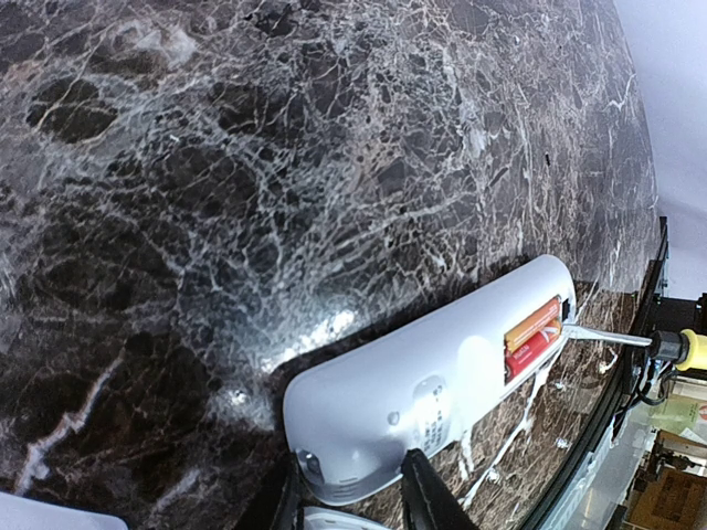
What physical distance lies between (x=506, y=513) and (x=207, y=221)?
0.768ft

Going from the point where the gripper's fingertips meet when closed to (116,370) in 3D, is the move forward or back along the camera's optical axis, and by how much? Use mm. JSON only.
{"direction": "back", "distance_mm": 21}

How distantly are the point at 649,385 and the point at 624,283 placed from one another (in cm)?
20.9

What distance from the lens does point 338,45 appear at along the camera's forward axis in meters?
0.097

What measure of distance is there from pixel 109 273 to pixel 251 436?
5.4 centimetres

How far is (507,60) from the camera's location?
0.148m

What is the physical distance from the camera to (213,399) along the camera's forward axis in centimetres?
8.5

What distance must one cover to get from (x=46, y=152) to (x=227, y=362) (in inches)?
2.50

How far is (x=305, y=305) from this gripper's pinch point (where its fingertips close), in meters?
0.046

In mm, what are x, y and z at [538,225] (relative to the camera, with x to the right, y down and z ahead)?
(94, -20, 166)

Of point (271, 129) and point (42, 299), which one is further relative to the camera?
point (271, 129)

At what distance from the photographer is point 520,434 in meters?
0.177

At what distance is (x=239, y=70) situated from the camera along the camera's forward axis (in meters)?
0.082

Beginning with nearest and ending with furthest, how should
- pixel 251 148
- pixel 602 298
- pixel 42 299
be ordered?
pixel 42 299 → pixel 251 148 → pixel 602 298

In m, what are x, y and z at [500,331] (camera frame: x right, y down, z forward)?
(0.052, 0.022, 0.118)

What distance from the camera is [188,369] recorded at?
81 mm

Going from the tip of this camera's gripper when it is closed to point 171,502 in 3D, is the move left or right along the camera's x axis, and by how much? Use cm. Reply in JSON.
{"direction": "left", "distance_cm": 4.7}

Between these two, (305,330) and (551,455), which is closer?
(305,330)

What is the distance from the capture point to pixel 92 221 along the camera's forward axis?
0.067m

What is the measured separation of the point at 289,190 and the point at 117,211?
0.042 meters

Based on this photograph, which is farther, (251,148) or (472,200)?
(472,200)

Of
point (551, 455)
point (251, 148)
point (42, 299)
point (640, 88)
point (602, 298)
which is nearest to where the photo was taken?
point (42, 299)

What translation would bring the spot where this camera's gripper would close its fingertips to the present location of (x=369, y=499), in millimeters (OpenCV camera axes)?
(7, 29, 25)

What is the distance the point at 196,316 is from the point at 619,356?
0.374m

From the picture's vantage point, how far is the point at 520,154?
15.5 cm

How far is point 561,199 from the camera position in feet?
0.598

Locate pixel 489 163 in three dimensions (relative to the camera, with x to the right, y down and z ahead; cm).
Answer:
(5.8, -4.1, 14.0)
